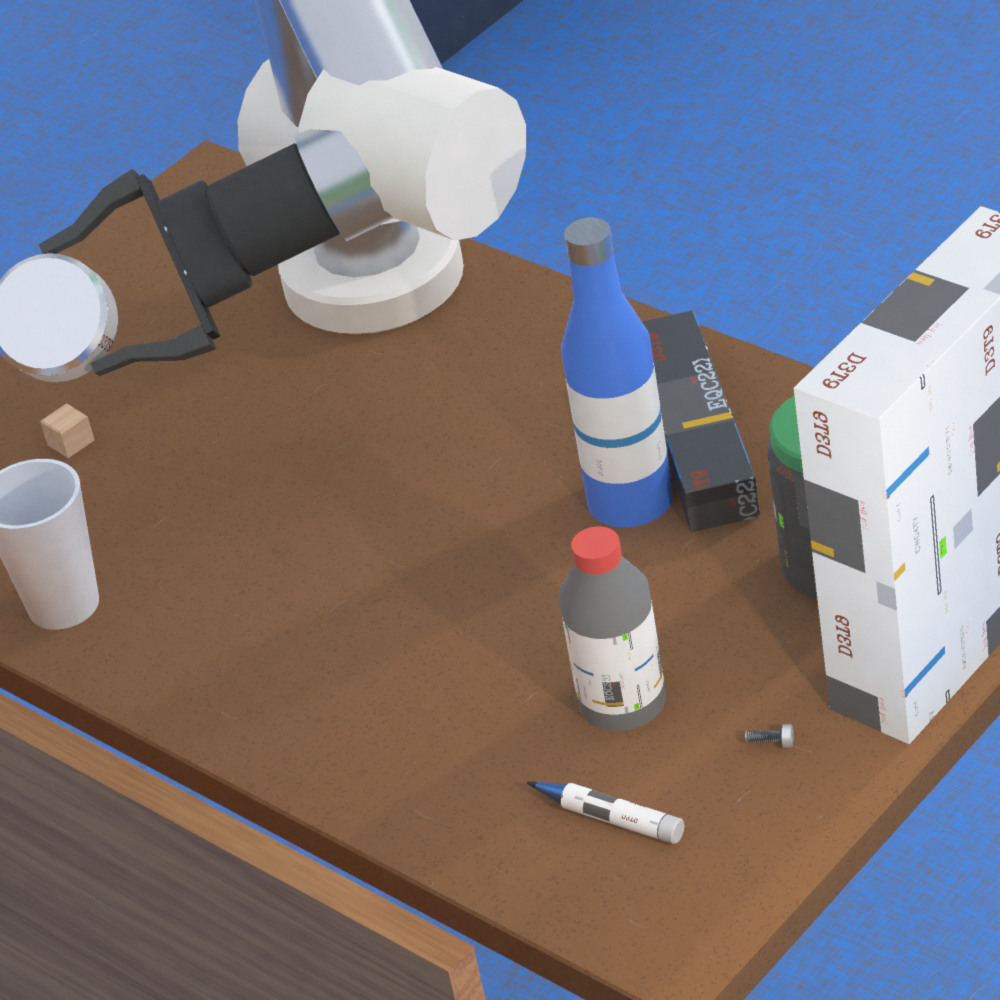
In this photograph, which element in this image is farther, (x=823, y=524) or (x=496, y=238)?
(x=496, y=238)

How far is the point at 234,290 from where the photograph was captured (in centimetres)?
218.6

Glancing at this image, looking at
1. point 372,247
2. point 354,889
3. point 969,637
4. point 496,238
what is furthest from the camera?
point 496,238

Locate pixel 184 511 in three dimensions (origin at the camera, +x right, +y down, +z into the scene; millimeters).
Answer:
(-225, 8, 2287)

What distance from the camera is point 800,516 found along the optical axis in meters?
2.068

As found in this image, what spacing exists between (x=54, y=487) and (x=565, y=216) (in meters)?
1.601

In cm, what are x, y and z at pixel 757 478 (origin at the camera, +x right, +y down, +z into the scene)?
(17.9, -1.5, 222.3)

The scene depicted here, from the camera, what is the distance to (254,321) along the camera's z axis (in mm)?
2447

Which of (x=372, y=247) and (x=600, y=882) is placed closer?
(x=600, y=882)

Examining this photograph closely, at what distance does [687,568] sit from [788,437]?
0.496 feet

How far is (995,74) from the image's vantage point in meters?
3.808

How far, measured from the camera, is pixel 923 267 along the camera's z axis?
1.937m

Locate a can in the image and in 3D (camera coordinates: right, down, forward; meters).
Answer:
(55,317), at (-0.304, -0.125, 2.190)

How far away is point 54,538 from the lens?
7.057ft

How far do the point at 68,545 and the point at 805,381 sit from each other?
22.12 inches

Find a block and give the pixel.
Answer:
[67, 430]

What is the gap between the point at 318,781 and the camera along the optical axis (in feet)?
6.764

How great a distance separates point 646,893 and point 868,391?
339 millimetres

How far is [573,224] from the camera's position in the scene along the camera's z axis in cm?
208.5
